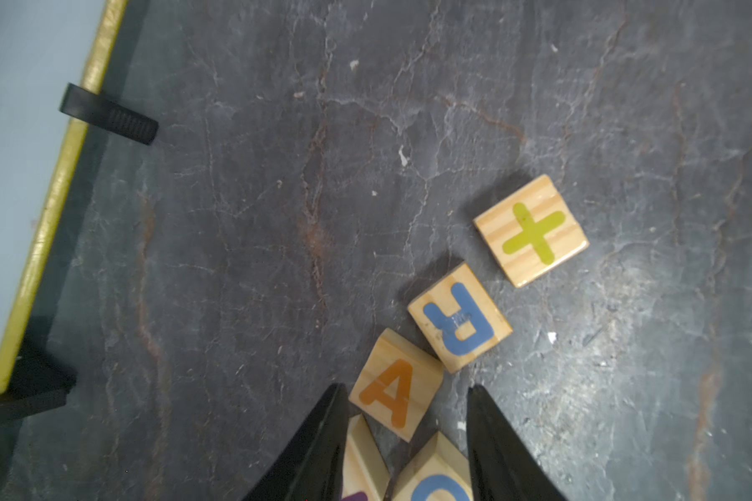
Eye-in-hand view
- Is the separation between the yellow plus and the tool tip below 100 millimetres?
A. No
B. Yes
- B.
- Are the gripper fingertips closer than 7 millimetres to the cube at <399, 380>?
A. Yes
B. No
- B.
